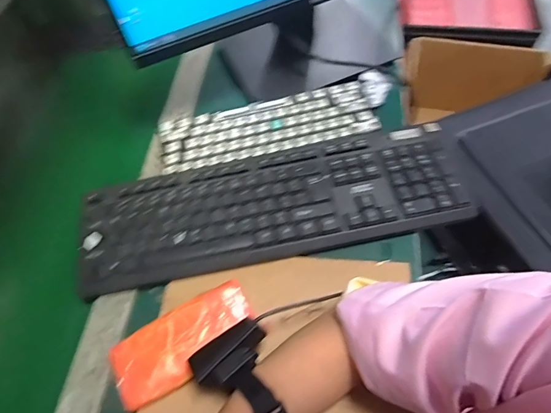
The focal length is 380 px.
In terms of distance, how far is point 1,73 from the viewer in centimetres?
72.2

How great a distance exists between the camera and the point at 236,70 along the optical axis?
0.59m

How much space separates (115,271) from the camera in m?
0.41

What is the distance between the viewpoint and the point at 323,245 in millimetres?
418

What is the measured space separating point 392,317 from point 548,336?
0.11m

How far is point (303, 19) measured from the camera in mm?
545

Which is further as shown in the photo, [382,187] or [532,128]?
[532,128]

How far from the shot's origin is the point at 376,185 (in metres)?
0.44

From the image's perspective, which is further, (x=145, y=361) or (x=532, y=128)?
(x=532, y=128)

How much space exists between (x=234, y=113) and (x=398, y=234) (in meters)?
0.27

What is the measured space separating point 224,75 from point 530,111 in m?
0.50

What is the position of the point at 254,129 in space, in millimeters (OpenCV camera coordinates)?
(-28, -102, 508)

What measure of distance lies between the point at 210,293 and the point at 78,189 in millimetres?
604

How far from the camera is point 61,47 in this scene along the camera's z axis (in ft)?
2.58

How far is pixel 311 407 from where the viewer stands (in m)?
0.31

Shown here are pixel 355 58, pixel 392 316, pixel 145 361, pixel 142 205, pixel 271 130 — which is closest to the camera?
pixel 392 316

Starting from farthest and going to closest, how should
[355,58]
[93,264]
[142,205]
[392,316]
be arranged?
[355,58] > [142,205] > [93,264] > [392,316]

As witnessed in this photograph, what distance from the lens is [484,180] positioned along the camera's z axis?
1.876 ft

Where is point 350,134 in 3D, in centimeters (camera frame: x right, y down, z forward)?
(9.6, -9.3, 49.1)

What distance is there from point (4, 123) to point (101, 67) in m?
0.23

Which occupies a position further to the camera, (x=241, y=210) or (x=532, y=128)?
(x=532, y=128)

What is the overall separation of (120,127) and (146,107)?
0.07 meters

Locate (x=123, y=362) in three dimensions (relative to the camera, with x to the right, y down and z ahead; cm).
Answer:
(-14.3, 14.7, 35.7)
